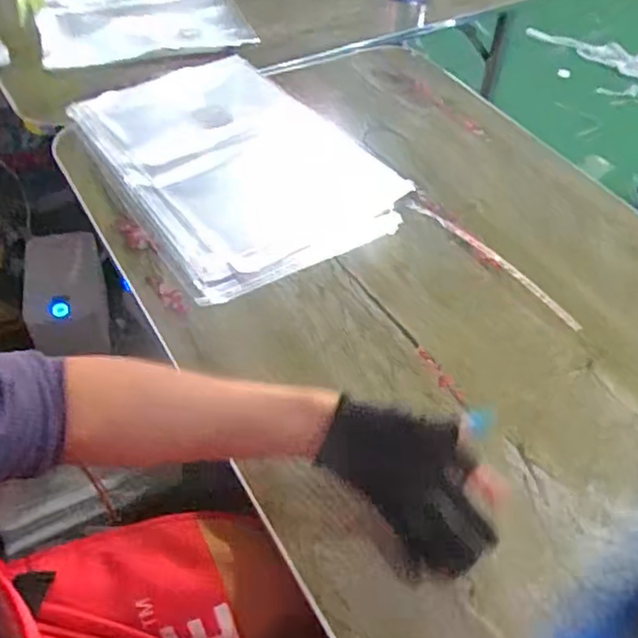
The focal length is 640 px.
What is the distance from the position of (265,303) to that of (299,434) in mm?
211

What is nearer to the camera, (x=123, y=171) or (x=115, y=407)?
(x=115, y=407)

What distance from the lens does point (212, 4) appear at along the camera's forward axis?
0.999m

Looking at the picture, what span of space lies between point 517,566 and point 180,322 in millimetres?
386

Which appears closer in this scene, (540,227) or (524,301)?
(524,301)

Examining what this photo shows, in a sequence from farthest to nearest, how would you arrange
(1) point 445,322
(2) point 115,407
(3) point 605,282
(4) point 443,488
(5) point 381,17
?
(5) point 381,17 → (3) point 605,282 → (1) point 445,322 → (4) point 443,488 → (2) point 115,407

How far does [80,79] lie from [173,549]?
2.206 ft

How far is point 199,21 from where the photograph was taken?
38.90 inches

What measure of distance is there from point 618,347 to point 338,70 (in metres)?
0.567

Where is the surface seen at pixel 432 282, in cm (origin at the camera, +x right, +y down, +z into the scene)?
(12.2, -4.0, 69.4)

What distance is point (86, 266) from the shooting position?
1.162 metres

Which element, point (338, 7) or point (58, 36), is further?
point (338, 7)

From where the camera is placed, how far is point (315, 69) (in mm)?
964

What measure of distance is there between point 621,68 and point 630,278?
4.684ft

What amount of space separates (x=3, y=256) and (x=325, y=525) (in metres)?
0.801

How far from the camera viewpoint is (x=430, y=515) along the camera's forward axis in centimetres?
51.0

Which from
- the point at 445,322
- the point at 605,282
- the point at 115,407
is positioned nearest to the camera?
the point at 115,407

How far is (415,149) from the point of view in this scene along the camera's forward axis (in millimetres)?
866

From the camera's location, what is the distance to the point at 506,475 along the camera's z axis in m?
0.541

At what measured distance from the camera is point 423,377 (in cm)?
61.6

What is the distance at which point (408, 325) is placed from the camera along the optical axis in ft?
2.134

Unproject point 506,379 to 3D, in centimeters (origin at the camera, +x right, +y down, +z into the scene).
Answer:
(18.1, 5.8, 61.8)

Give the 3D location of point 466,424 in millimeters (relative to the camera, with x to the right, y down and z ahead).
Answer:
(112, 80, 486)
